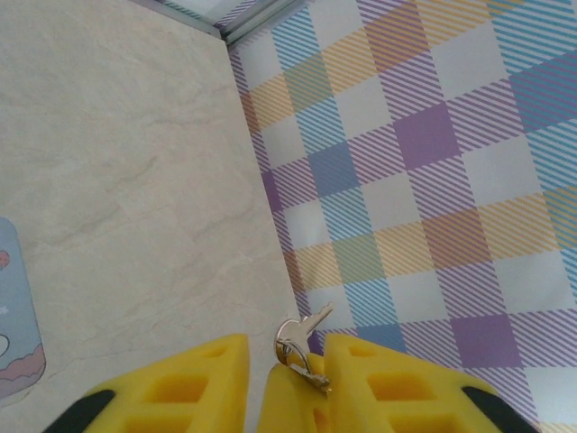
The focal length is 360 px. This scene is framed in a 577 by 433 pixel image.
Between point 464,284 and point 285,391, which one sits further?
point 464,284

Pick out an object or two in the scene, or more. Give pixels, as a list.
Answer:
- key (298,341)

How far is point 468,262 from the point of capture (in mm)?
576

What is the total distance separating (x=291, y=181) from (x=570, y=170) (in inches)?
17.88

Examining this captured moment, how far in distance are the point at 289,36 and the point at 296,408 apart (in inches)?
28.48

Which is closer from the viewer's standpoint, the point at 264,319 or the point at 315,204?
the point at 264,319

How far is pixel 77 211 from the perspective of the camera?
1.264ft

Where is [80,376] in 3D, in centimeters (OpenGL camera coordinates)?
(-20.2, -15.8, -34.9)

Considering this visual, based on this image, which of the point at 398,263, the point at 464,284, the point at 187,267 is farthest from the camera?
the point at 398,263

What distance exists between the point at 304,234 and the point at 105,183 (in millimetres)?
408

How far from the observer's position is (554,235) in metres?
0.512

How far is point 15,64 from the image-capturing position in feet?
1.213

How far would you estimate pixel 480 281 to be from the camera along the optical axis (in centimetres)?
57.0

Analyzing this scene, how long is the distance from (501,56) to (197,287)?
1.823ft

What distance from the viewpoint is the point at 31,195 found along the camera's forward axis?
0.352 metres

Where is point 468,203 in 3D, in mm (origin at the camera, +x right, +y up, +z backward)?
(297, 23, -565)

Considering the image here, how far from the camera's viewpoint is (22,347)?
0.842 ft

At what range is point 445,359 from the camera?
24.15 inches
